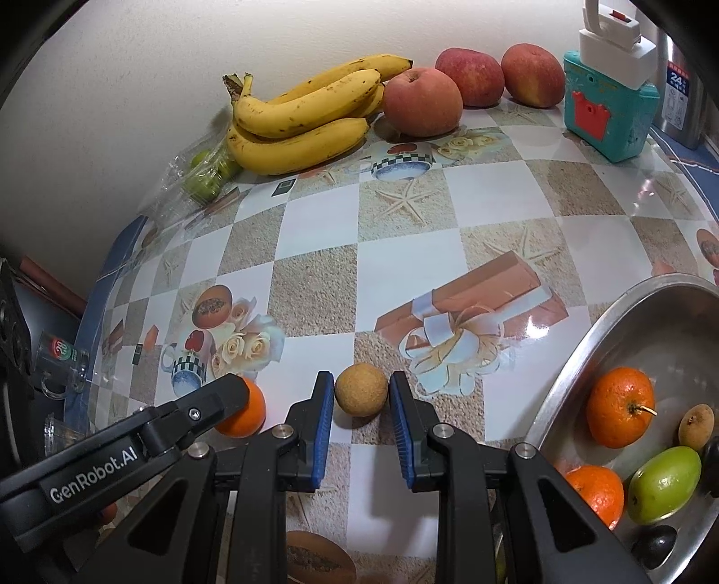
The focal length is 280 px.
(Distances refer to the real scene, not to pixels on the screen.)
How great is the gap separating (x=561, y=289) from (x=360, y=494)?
0.493 ft

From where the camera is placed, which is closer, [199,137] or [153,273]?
[153,273]

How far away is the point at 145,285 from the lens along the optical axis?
278mm

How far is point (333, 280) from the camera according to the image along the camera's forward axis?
174 millimetres

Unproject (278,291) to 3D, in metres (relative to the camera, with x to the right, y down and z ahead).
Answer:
(-0.055, -0.012, 0.187)

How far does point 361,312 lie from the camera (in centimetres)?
15.8

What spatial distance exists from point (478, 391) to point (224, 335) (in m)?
0.176

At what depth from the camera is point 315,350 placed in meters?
0.158

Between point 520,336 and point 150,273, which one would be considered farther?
point 150,273

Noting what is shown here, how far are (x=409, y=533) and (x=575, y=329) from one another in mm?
132

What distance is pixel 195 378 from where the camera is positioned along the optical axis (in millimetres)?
185

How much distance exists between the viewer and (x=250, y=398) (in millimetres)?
135

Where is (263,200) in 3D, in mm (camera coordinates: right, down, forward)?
(-93, -106, 244)

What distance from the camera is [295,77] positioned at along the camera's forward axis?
254mm

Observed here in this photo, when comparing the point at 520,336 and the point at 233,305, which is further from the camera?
the point at 233,305

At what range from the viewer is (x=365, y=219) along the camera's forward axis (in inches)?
7.29

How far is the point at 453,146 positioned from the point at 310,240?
5.61 inches
